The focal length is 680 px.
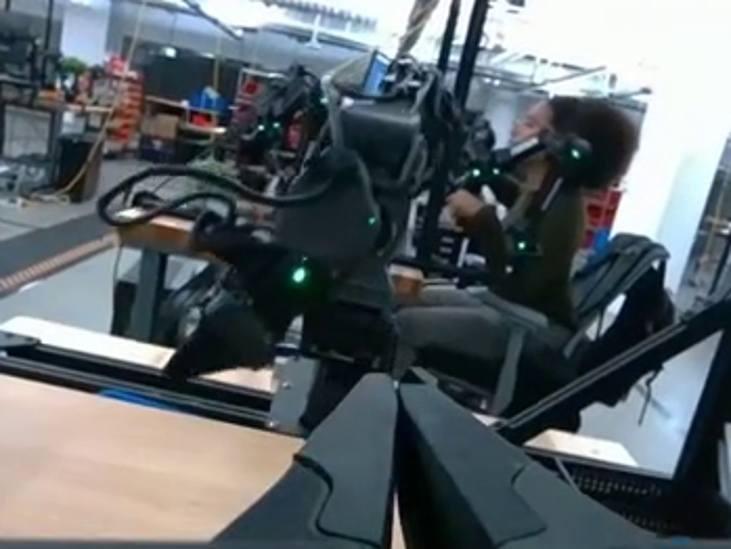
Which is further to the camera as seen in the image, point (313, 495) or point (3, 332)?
point (3, 332)

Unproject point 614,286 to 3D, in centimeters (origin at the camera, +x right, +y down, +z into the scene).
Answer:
(70.4, 3.4, 194.4)

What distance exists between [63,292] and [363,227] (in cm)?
294.4

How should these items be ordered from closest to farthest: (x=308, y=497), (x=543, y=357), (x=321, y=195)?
(x=308, y=497) < (x=321, y=195) < (x=543, y=357)

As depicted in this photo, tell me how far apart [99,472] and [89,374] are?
1.488 ft

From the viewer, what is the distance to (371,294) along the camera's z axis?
612 millimetres

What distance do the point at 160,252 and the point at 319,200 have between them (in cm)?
121.5

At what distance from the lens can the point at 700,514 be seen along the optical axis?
629mm

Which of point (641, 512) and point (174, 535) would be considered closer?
point (174, 535)

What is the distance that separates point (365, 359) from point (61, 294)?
281.9cm

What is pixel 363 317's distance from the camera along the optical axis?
62.6 cm

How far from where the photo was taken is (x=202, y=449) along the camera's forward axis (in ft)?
1.03

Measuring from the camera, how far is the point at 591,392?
64.9 centimetres

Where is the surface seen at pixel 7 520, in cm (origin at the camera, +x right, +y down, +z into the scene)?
(-12.5, 8.6, 22.9)

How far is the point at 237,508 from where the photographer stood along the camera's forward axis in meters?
0.27

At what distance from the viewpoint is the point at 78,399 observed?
0.33 m

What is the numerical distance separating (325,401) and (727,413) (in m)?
0.38

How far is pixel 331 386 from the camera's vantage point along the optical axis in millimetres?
663

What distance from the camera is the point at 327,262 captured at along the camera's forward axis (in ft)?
1.81

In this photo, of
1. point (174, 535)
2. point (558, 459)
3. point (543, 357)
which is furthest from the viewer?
point (543, 357)

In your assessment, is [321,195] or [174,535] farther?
[321,195]

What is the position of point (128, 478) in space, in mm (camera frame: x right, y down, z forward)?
(-98, 84, 274)

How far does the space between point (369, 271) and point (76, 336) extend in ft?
1.27
